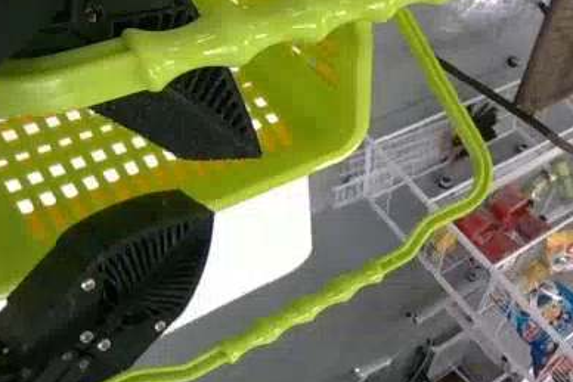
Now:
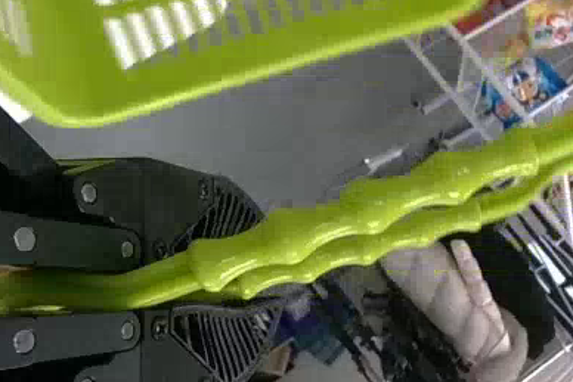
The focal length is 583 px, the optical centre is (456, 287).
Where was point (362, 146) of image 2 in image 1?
[354, 356]
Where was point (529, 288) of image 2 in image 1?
out of view
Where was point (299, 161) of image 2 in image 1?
[291, 373]
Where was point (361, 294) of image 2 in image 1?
out of view
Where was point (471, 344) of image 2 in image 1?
out of view
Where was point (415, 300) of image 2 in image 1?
out of view
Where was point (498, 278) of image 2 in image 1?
out of view
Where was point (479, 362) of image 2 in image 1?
out of view
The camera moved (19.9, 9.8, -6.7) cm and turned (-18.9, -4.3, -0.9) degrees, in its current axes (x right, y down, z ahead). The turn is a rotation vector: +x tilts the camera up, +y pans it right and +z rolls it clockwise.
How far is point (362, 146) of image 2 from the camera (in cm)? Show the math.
Same point in image 1: (354, 356)
Lens distortion: small
Corrected for the turn = (354, 356) rotated by (18.9, 4.3, 0.9) degrees = (398, 160)
Shift in x = 398 − 362 = 36 px
Pixels from centre = 398 − 456 = -58 px
Depth = (focal length × move right − pixels from centre × move ahead) / shift = (583 × 19.9 − (-58) × (-6.7)) / 36 = (11601.7 − 388.6) / 36 = 11213.1 / 36 = 311.5 cm
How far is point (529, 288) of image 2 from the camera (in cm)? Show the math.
Same point in image 1: out of view, so can't triangulate
Estimated depth ≈ 341.3 cm
